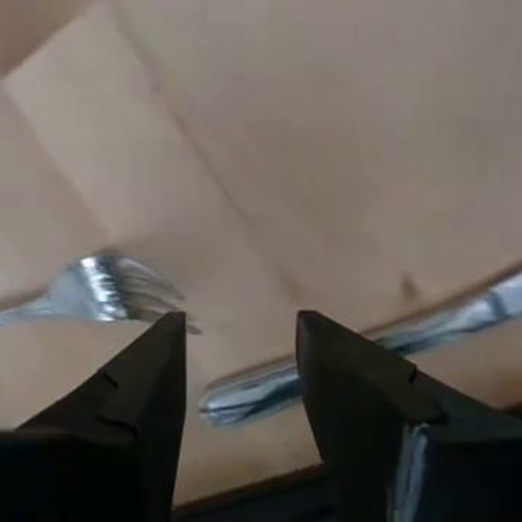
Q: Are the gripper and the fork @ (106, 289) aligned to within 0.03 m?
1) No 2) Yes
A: 1)
